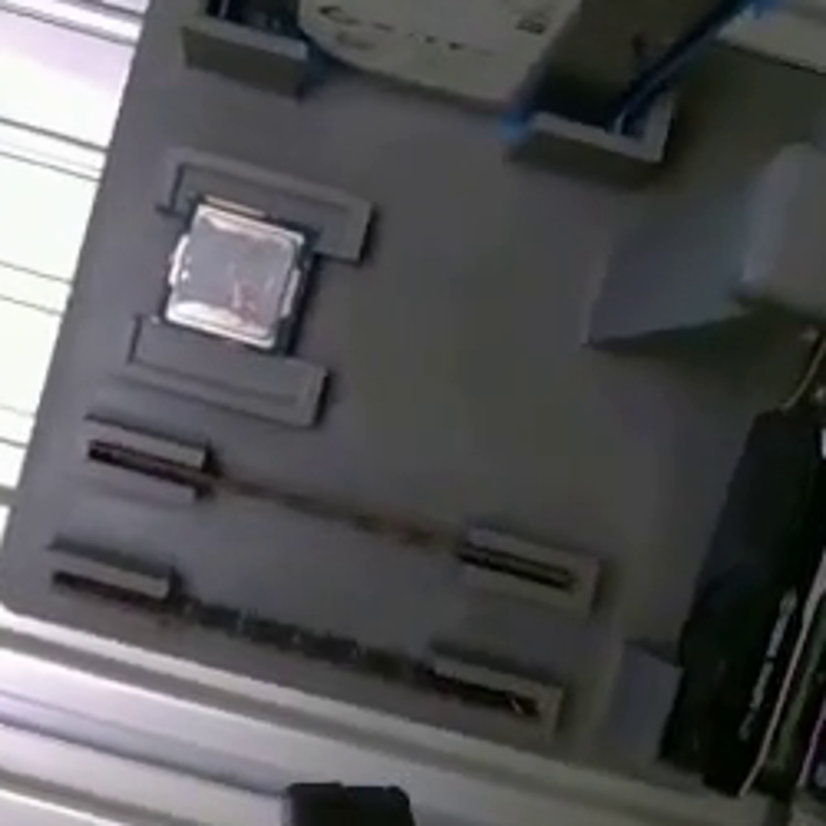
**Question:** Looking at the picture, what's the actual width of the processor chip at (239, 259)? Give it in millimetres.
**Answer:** Approximately 36 mm.

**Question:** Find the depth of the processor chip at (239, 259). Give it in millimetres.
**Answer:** About 353 mm from the camera.

